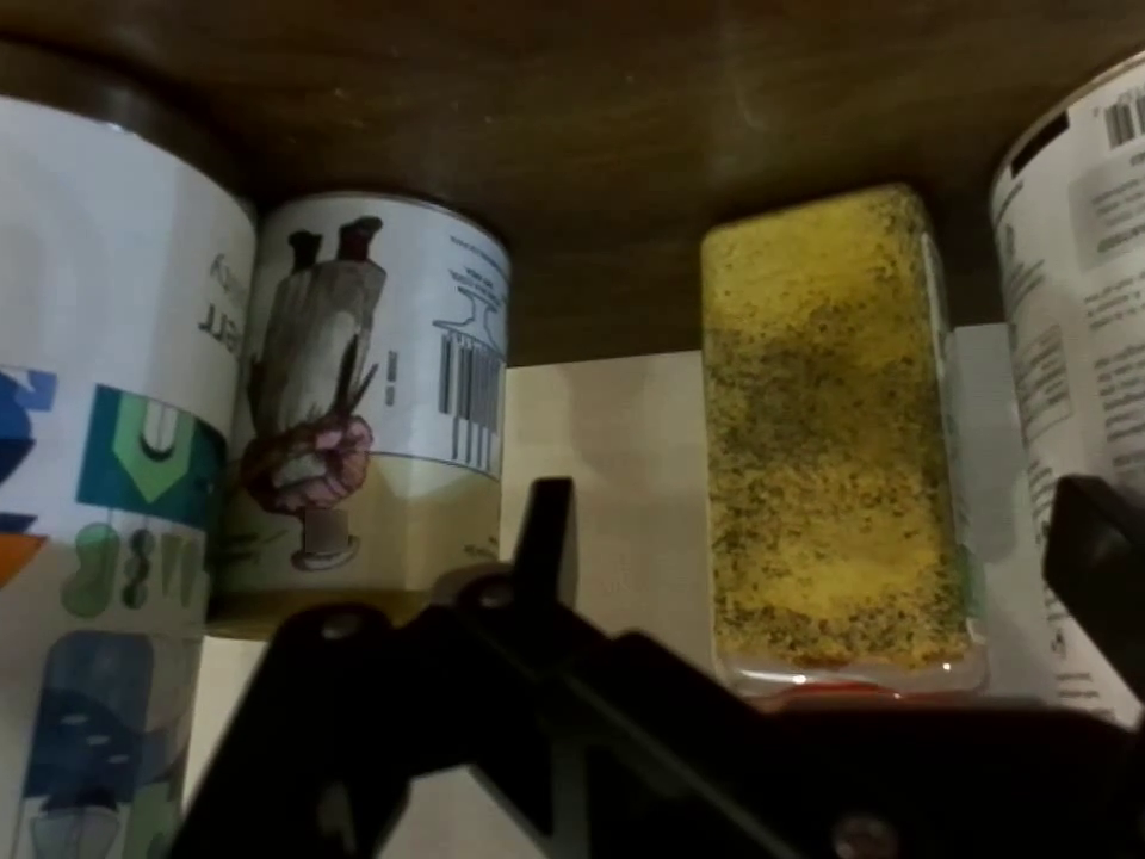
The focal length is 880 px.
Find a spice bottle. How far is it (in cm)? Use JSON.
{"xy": [827, 407], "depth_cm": 19.6}
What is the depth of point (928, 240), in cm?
20.5
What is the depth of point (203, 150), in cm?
18.1
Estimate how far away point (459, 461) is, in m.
0.206
